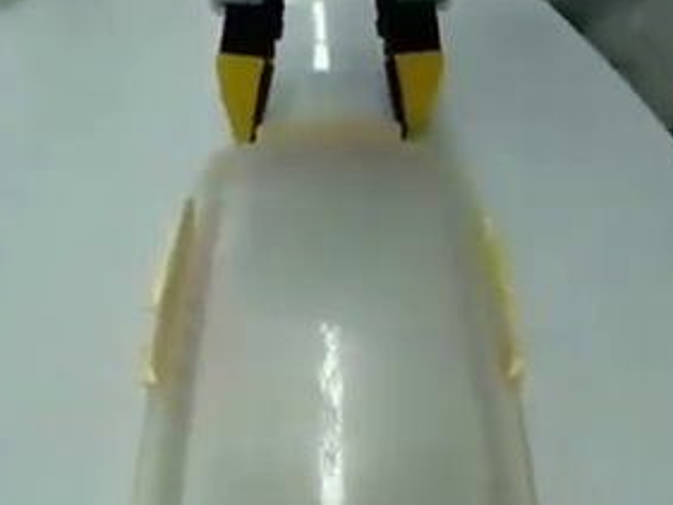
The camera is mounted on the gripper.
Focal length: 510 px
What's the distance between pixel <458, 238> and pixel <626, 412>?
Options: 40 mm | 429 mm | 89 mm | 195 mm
89 mm
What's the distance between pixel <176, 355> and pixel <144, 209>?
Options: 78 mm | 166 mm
78 mm
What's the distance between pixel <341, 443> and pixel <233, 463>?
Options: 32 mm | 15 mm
32 mm
